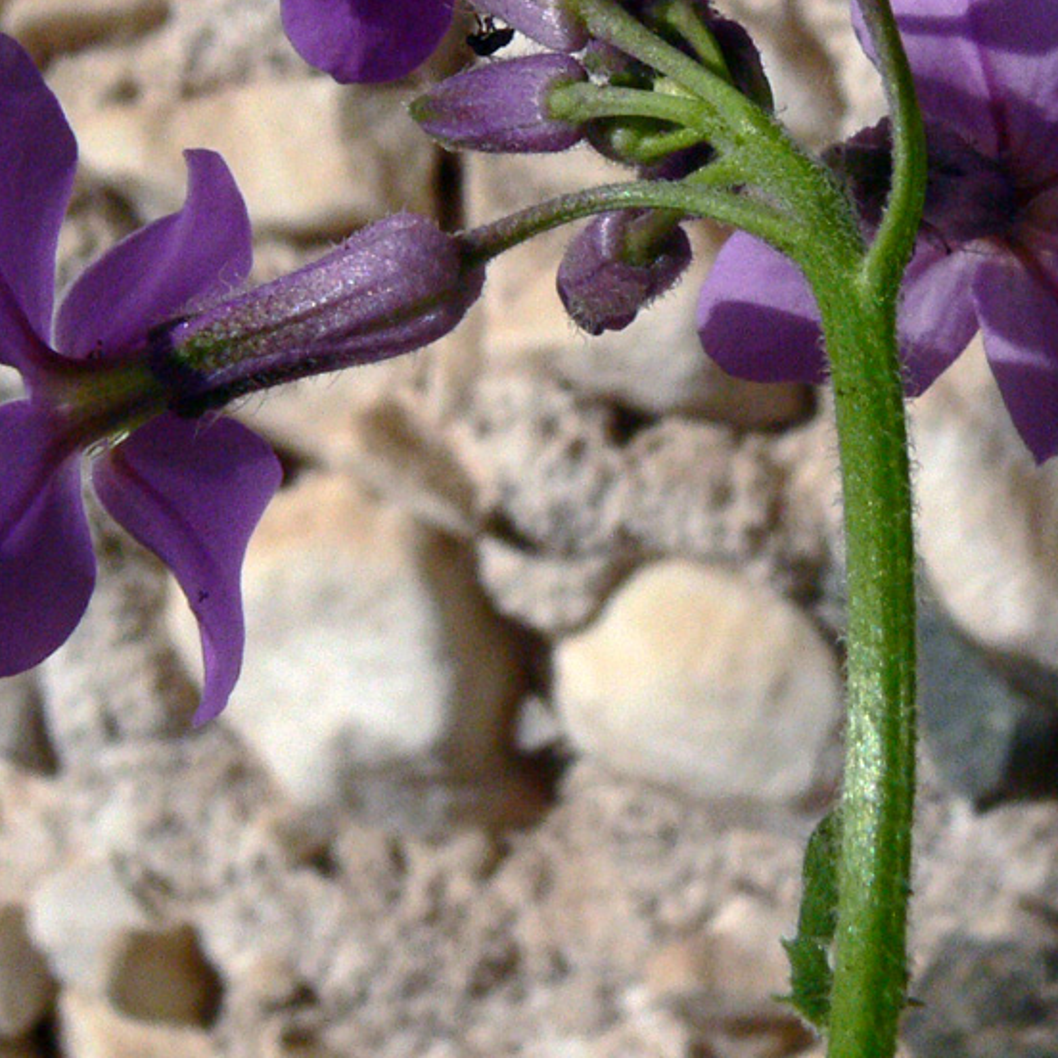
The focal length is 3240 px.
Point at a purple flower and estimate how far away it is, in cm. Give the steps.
Location: (85, 367)
Opposite edges: (16, 45), (62, 637)
Span in pixels = √((62 - 16)² + (637 - 45)²) = 594 px
Real span ≈ 1.9 cm
Distance = focal length · real span / span in pixels = 3240 · 1.9 / 594 = 10.4 cm
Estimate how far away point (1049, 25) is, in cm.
10.7
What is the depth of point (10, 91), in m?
0.101
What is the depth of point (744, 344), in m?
0.111
